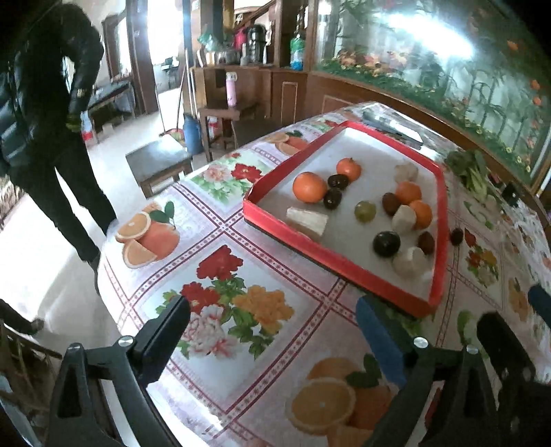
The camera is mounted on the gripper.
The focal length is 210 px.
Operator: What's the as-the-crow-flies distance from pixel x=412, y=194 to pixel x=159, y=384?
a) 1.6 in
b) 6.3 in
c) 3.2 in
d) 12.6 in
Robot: d) 12.6 in
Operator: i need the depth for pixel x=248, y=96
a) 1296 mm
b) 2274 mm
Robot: a) 1296 mm
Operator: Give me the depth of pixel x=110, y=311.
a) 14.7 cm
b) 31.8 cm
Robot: a) 14.7 cm
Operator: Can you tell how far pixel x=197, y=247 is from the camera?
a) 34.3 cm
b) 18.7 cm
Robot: b) 18.7 cm
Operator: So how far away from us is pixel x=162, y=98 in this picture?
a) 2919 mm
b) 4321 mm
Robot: a) 2919 mm
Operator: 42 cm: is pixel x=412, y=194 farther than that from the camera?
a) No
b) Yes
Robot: a) No
